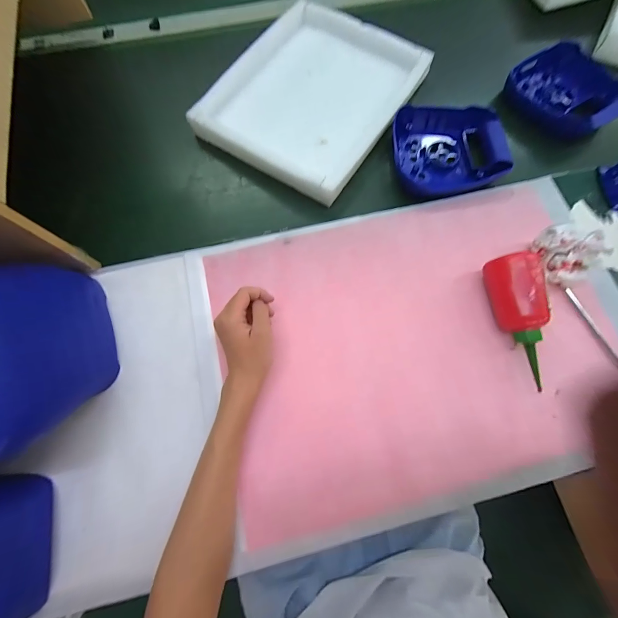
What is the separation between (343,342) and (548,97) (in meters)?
0.60

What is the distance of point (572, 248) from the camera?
397mm

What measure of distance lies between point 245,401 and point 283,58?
0.62 m

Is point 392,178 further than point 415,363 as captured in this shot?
Yes

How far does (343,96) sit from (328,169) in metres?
0.22

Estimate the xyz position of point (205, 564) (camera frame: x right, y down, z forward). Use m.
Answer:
(-0.102, 0.250, 0.303)

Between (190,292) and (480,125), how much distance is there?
553 millimetres

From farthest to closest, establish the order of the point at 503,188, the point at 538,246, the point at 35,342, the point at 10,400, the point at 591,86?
the point at 591,86
the point at 503,188
the point at 538,246
the point at 35,342
the point at 10,400

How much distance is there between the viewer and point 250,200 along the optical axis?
1.617 feet

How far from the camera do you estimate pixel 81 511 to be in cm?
35.6

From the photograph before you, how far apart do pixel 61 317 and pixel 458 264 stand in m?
0.51

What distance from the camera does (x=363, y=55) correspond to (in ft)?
1.81

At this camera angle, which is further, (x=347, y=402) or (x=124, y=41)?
(x=124, y=41)

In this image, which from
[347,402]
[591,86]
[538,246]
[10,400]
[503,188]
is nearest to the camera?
[10,400]

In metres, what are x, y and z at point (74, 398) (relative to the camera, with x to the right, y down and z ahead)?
(-0.260, 0.099, 0.337)

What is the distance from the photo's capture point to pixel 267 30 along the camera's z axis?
559 mm

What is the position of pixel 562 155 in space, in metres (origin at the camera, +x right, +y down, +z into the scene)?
(0.474, -0.288, 0.552)

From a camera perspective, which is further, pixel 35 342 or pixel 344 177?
pixel 344 177

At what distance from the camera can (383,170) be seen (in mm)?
501

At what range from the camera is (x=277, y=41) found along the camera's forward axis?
1.835 feet

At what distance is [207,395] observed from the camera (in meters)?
0.39

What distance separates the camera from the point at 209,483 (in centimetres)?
32.1

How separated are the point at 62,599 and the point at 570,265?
730 mm
